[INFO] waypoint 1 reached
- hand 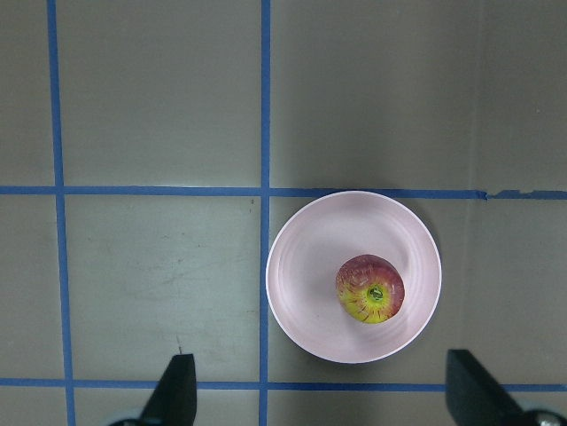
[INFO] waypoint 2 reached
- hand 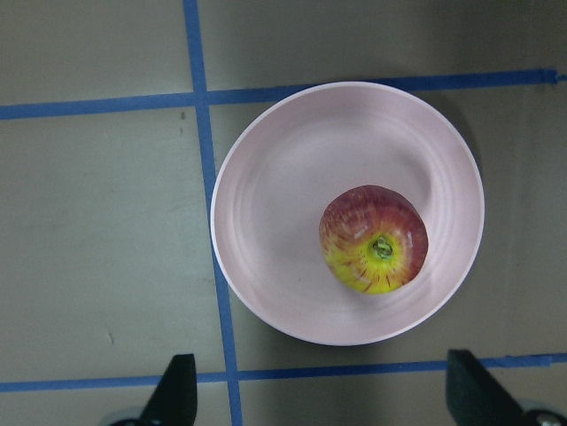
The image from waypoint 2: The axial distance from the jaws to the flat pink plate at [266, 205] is 6.4 inches.
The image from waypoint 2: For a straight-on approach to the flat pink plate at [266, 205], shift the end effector 1.1 inches to the left and 1.9 inches up.
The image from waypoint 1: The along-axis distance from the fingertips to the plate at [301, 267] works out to 12.7 inches.
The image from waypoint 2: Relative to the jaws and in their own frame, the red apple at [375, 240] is 1.7 inches to the right, 1.2 inches up and 3.9 inches forward.
